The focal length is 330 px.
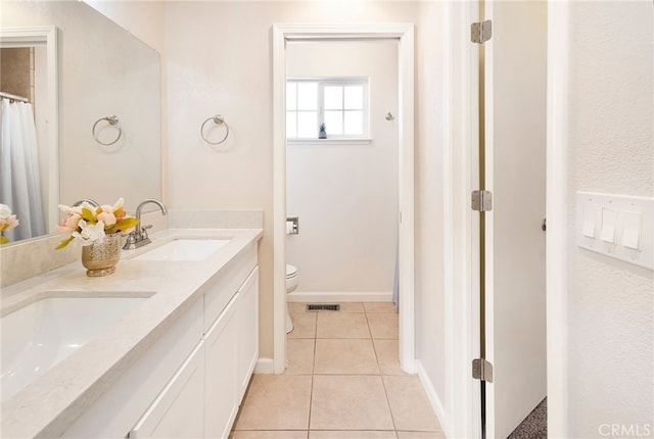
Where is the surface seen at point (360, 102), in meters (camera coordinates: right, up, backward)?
(0.33, 1.16, -3.24)

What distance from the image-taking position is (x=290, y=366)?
2.09m

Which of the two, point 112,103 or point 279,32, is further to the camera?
point 279,32

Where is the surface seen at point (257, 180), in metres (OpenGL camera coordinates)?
(-0.44, 0.24, -2.03)

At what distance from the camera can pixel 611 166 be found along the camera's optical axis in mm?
633

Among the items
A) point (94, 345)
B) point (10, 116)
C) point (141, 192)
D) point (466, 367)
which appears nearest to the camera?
point (94, 345)

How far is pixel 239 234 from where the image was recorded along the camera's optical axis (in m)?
1.93

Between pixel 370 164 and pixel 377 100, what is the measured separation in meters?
0.62

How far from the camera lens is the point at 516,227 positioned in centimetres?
136

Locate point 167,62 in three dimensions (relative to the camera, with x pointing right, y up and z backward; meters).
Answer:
(-0.99, 0.97, -2.01)

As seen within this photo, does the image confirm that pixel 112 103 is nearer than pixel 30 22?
No

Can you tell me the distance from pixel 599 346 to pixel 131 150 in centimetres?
198

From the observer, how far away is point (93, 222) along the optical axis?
1.05 m

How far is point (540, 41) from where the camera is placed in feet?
4.52

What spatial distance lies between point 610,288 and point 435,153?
1.13m

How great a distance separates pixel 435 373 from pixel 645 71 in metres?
1.54

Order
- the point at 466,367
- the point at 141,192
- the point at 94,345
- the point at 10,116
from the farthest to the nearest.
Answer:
the point at 141,192, the point at 466,367, the point at 10,116, the point at 94,345

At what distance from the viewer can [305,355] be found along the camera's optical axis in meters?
2.22

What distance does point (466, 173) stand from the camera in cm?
140

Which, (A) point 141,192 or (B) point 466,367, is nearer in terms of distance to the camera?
(B) point 466,367

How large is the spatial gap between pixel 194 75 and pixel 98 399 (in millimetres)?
1931

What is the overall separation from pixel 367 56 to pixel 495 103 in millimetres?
2140

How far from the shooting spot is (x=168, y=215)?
2.04 metres
